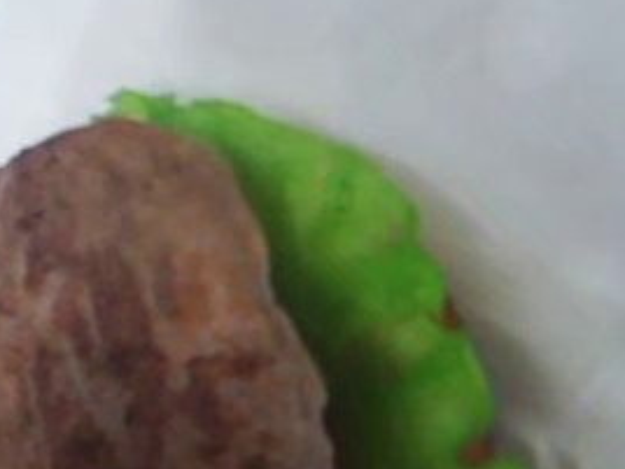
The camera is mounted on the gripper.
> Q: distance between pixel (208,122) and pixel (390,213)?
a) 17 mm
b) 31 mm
b
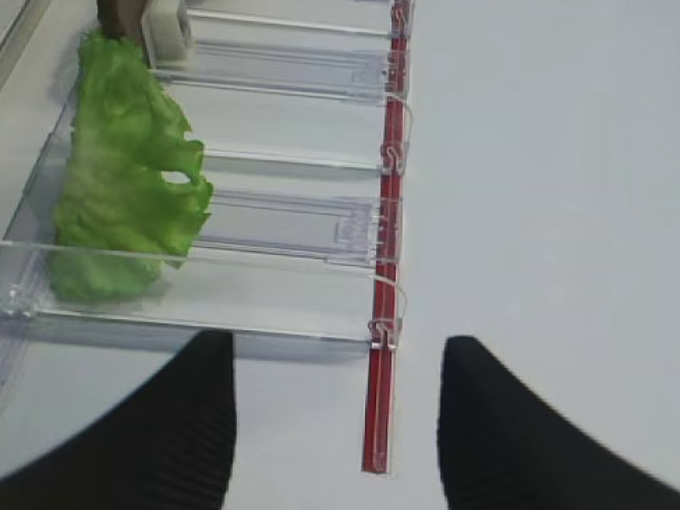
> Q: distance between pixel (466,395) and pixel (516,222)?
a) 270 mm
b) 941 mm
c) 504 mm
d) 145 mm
a
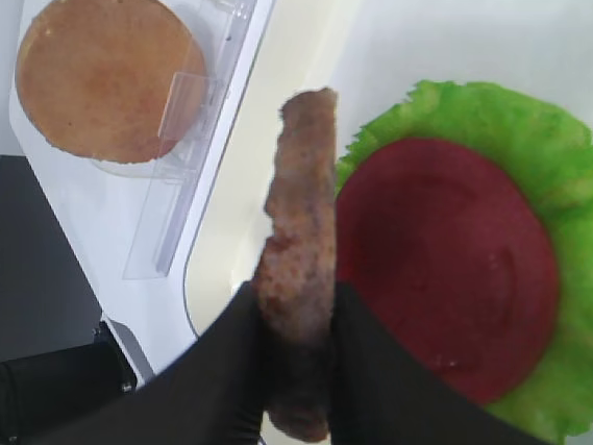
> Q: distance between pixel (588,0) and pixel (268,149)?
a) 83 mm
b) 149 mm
b
